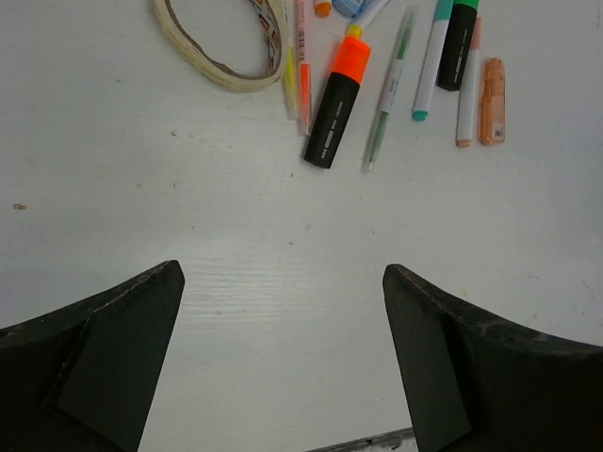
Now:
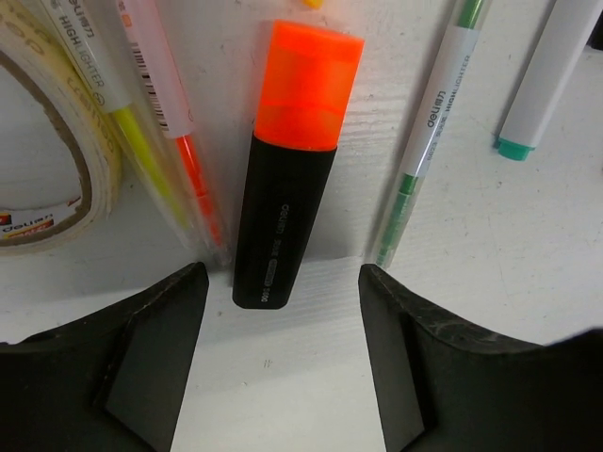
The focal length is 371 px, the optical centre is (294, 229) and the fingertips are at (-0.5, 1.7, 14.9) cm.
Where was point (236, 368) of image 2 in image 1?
[290, 225]
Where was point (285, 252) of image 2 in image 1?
[337, 128]
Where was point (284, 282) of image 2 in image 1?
[333, 149]
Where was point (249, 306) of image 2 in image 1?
[312, 161]
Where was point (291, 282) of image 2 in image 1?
[336, 151]
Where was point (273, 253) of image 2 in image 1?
[332, 127]
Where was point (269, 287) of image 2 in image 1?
[327, 148]
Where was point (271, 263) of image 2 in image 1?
[330, 132]
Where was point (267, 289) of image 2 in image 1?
[325, 149]
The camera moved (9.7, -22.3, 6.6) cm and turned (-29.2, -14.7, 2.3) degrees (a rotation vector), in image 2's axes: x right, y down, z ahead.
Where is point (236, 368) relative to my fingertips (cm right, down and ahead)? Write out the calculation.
Same point in image 1: (290, 225)
Lens distortion: small
Without the rotation = (290, 225) rotated by (29.2, 14.7, -2.3) degrees = (392, 9)
Parallax in y = 9 - 368 = -359 px
Pixels from centre = 9 - 229 = -220 px
Depth = (focal length * move down - pixels from centre * move ahead) / parallax = (371 * (-22.3) - (-220) * 6.6) / (-359) = (-8273.3 - (-1452)) / (-359) = -6821.3 / (-359) = 19.0 cm
Right of the camera = (x - centre x) * depth / focal length = (236 - 294) * 19.0 / 371 = -3.0 cm
Down from the camera = (y - centre y) * depth / focal length = (368 - 229) * 19.0 / 371 = 7.1 cm
Offset = (right, down, depth) - fingertips = (-3.0, 7.1, 19.0) - (-0.5, 1.7, 14.9) = (-2.5, 5.4, 4.1) cm
Would closing now pinch that exact spot? no
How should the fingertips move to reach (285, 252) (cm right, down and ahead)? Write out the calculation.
Same point in image 1: (337, 128)
Lens distortion: small
Without the rotation = (337, 128) rotated by (29.2, 14.7, -2.3) degrees = (467, -164)
Parallax in y = -164 - 252 = -416 px
Pixels from centre = -164 - 229 = -393 px
Depth = (focal length * move down - pixels from centre * move ahead) / parallax = (371 * (-22.3) - (-393) * 6.6) / (-416) = (-8273.3 - (-2593.8)) / (-416) = -5679.5 / (-416) = 13.7 cm
Right of the camera = (x - centre x) * depth / focal length = (285 - 294) * 13.7 / 371 = -0.3 cm
Down from the camera = (y - centre y) * depth / focal length = (252 - 229) * 13.7 / 371 = 0.8 cm
Offset = (right, down, depth) - fingertips = (-0.3, 0.8, 13.7) - (-0.5, 1.7, 14.9) = (0.2, -0.9, -1.2) cm
Would closing now pinch that exact spot? maybe
